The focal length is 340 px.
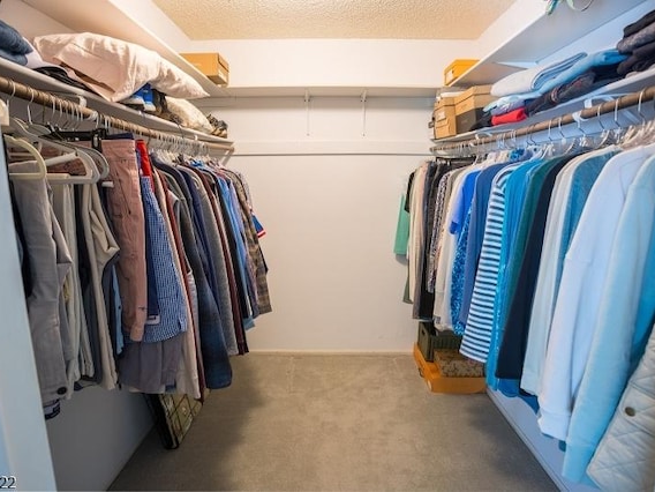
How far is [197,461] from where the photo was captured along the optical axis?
1.67 meters

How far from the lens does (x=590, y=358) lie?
2.37 feet

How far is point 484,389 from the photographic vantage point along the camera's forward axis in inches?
88.8

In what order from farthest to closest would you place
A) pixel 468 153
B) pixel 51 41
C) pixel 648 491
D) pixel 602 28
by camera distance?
pixel 468 153
pixel 602 28
pixel 51 41
pixel 648 491

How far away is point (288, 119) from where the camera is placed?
2.53m

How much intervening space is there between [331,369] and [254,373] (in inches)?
22.4

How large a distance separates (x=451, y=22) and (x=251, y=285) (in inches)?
78.0

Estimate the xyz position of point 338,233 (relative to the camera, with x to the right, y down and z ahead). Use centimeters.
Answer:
(8, -9, 265)

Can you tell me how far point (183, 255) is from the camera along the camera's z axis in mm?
1108

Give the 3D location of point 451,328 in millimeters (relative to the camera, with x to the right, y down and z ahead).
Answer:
(545, 363, 1505)

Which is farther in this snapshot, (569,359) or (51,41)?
(51,41)

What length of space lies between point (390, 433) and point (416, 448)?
0.52 feet

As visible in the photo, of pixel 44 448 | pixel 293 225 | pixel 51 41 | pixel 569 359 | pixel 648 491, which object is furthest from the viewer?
pixel 293 225

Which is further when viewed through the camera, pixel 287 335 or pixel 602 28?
pixel 287 335

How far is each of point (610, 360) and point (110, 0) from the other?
1846 millimetres

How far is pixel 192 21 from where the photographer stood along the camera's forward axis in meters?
2.09

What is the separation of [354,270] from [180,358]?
178 centimetres

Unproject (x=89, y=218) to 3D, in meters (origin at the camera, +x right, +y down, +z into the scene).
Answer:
(-0.66, -0.07, 0.93)

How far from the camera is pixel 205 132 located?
2.01 metres

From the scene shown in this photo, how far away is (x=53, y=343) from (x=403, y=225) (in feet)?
6.93

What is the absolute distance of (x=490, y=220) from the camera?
47.0 inches

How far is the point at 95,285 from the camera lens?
94 centimetres

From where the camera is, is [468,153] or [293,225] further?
[293,225]
